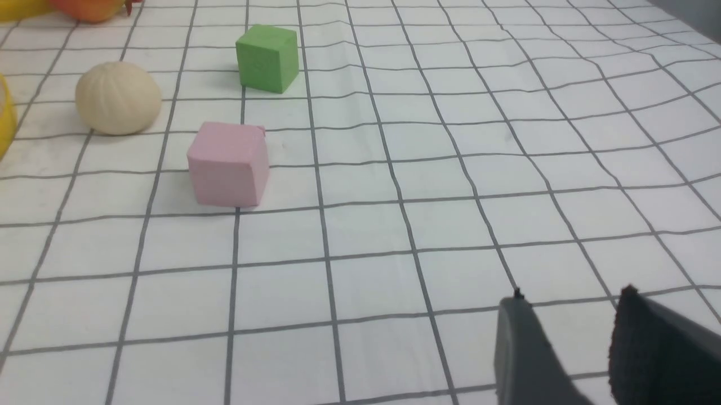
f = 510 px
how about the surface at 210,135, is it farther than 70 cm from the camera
No.
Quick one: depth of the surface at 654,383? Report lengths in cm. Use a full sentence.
The camera sees the surface at 654,383 at a depth of 9.8 cm.
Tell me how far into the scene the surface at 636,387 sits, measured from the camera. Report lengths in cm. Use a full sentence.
From where the picture was taken, the surface at 636,387 is about 10.3 cm away.
